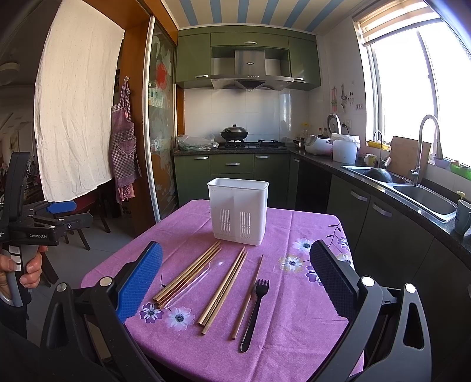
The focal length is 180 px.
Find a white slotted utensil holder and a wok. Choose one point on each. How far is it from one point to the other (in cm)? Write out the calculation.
White slotted utensil holder: pixel (238, 211), depth ≈ 43.1 cm
Wok: pixel (233, 132), depth ≈ 192.9 cm
Offset across the image ≈ 72.0 cm
Depth offset = 192.9 - 43.1 = 149.8 cm
Total distance = √(offset across the image² + depth offset²) = √(72.0² + 149.8²) = 166.2 cm
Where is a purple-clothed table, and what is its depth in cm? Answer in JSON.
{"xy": [283, 320], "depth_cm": 24.0}
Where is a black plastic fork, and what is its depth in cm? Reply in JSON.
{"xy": [255, 311], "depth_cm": 26.4}
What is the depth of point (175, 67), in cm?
165.8
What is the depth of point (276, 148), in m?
1.915
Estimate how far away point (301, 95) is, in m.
2.133
